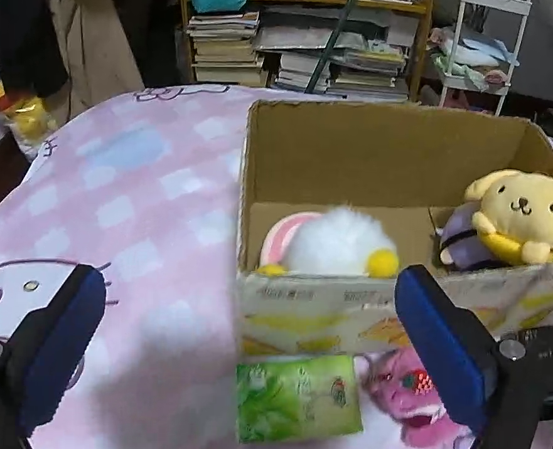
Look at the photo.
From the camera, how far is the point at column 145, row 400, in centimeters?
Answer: Close to 23 cm.
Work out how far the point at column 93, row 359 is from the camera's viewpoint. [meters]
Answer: About 0.25 m from the camera.
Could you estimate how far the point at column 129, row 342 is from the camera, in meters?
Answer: About 0.26 m from the camera.
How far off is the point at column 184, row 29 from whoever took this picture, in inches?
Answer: Depth: 38 in.
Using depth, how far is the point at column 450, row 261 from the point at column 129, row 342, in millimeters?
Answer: approx 256 mm
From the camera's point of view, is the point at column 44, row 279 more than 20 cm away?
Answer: yep
